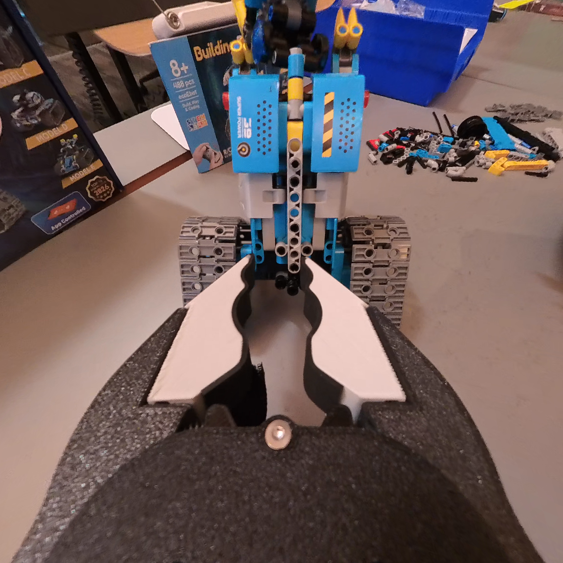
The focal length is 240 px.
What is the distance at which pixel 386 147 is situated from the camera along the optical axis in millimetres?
339

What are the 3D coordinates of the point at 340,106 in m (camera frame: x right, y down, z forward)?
(0.028, -0.083, 0.112)

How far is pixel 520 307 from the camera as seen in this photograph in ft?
0.702

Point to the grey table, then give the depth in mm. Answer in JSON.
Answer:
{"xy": [91, 304], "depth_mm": 224}

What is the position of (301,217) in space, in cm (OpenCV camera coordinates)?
(1.1, -3.7, 13.5)

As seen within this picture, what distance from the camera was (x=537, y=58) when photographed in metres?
0.511

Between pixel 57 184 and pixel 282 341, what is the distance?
0.914ft

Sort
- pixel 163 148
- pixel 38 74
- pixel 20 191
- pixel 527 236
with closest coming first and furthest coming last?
pixel 38 74
pixel 20 191
pixel 527 236
pixel 163 148

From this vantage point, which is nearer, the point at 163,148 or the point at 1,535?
the point at 1,535

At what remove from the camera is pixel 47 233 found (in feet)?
0.847

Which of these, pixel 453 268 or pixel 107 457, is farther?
pixel 453 268

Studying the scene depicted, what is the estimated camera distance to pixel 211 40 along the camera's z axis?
249 mm

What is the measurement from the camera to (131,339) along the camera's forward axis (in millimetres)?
206

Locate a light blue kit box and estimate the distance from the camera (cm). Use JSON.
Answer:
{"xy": [194, 100], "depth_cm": 26.9}

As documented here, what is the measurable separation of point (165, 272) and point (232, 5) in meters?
0.284

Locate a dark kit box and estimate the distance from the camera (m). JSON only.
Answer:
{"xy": [45, 136], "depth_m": 0.216}

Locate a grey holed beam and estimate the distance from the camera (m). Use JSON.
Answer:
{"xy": [294, 213], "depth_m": 0.137}

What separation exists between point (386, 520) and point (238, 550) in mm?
25

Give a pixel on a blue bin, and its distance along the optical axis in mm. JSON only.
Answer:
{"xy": [411, 54], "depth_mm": 372}

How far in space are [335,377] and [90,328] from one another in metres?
0.237

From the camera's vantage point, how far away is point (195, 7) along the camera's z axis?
0.230 metres

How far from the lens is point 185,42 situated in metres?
0.237
